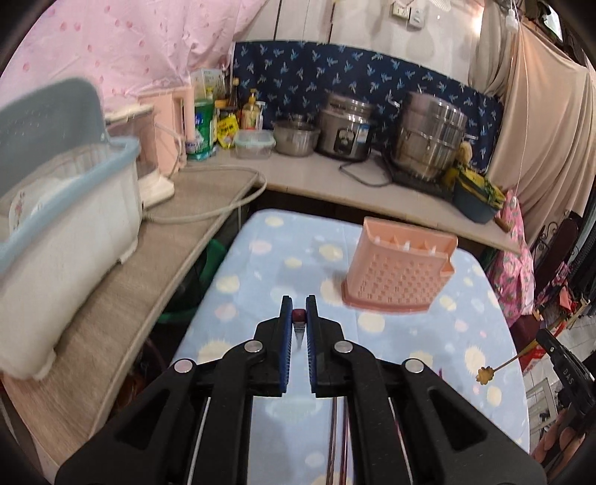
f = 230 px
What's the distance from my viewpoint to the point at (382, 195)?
69.5 centimetres.
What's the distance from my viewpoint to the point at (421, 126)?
65.8 centimetres.
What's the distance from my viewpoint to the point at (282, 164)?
76.7 centimetres.
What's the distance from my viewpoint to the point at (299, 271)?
44.3 centimetres.
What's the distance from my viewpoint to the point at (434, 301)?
41.4 centimetres.
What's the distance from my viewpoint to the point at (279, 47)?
81.4 centimetres.
